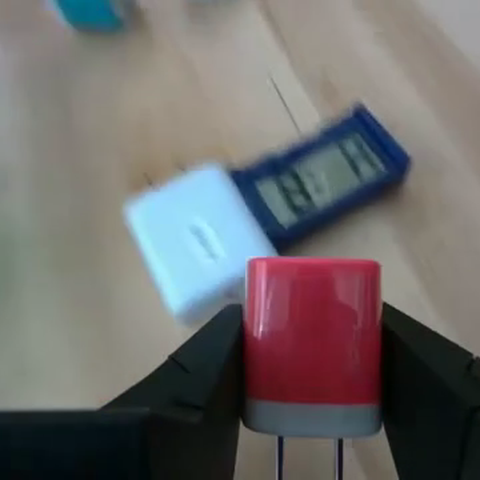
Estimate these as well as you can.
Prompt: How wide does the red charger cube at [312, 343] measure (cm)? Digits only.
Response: 2.6

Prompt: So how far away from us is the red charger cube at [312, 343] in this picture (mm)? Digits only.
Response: 79

